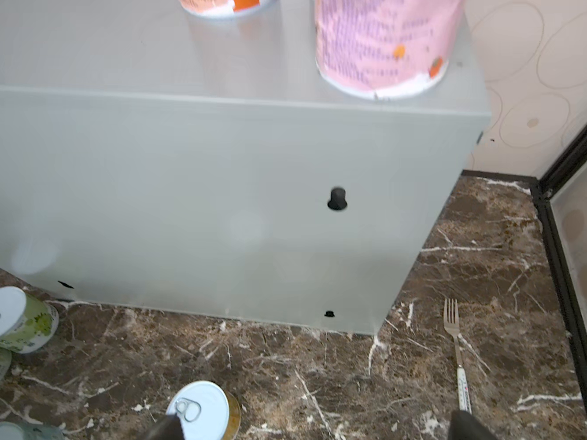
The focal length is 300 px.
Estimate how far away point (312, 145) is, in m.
0.175
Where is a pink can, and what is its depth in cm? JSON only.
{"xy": [384, 41], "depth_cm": 13.1}
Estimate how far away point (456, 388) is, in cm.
41.3
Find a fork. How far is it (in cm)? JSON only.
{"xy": [452, 307], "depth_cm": 46.6}
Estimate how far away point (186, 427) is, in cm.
34.3
